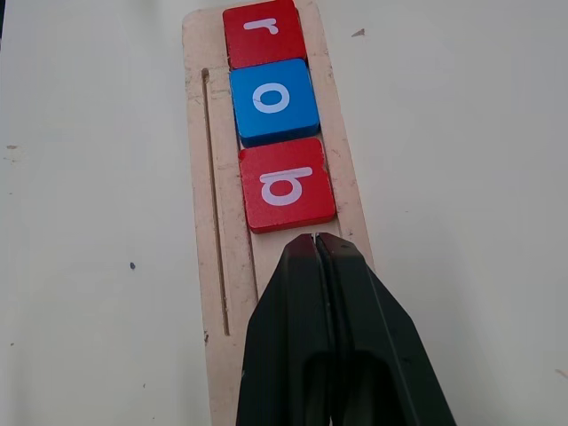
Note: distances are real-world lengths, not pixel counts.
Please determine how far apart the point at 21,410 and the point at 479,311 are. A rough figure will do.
about 16 centimetres
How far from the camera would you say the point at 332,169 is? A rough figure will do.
about 11 centimetres
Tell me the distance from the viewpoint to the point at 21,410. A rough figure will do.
about 12 centimetres
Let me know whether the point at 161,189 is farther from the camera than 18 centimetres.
no
